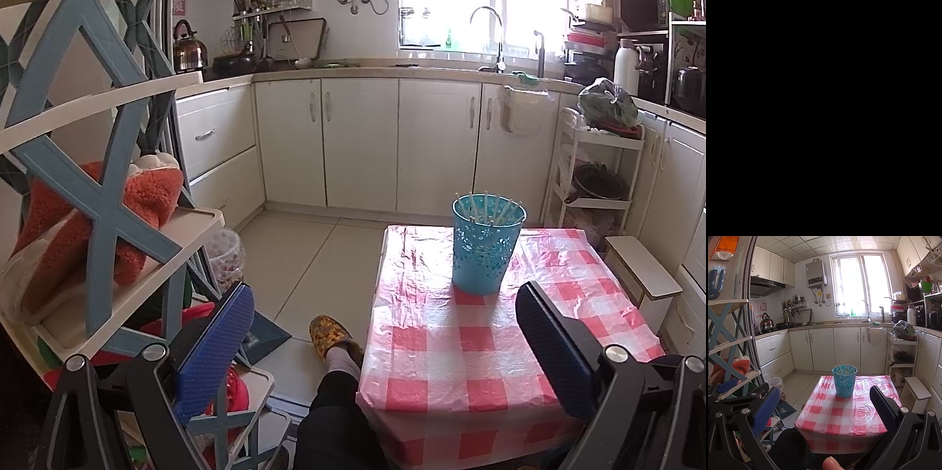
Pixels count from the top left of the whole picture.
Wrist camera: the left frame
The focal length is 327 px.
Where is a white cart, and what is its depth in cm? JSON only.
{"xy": [609, 204], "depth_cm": 118.4}
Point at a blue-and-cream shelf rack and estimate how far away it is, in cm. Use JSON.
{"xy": [121, 149], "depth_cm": 20.4}
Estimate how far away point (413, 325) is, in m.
0.514
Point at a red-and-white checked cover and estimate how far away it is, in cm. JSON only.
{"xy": [491, 341], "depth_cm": 47.6}
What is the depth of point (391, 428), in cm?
36.4
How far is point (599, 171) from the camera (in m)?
1.266
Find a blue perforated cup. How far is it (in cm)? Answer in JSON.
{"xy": [485, 246], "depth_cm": 53.5}
